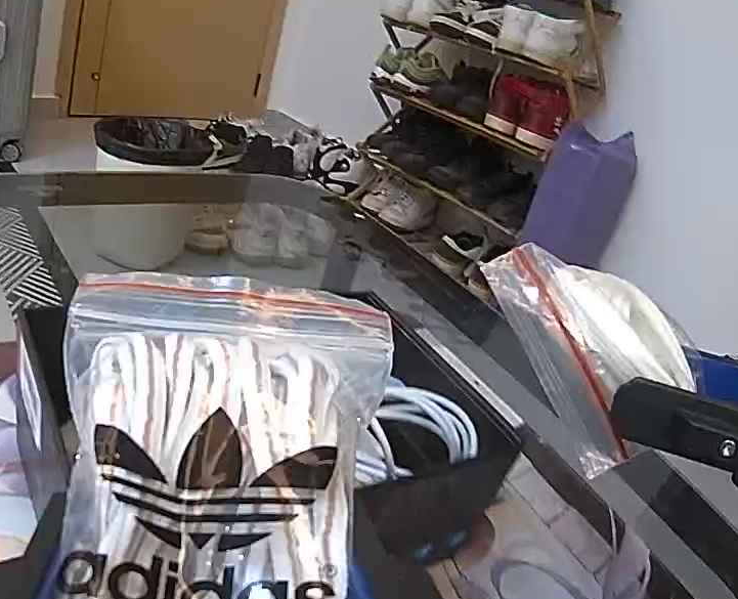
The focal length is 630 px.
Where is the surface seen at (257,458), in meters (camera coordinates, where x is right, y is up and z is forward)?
(-0.019, -0.027, 0.104)

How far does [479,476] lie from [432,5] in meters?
1.642

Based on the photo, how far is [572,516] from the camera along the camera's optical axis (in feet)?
1.106

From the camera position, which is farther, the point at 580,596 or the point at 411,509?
the point at 580,596

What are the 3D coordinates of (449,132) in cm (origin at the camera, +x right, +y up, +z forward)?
(26.1, 50.2, 186.7)

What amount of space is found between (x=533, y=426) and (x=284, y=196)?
0.385 metres

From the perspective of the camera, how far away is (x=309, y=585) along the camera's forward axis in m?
0.092

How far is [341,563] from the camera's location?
9.5cm

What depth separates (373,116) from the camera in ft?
7.405

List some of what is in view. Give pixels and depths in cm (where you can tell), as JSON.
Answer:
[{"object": "shoe rack", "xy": [497, 75], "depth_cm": 160.0}, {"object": "black box", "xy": [445, 484], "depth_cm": 22.5}, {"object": "bin", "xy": [153, 147]}]

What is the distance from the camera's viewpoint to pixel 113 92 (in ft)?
7.314

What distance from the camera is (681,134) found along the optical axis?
1.437 m

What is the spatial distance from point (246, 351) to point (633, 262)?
5.406 ft

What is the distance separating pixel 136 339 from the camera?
0.401ft

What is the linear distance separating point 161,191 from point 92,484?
1.760ft

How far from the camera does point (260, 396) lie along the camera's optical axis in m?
0.114

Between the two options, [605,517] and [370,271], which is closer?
[605,517]

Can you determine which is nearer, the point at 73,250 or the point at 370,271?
the point at 73,250
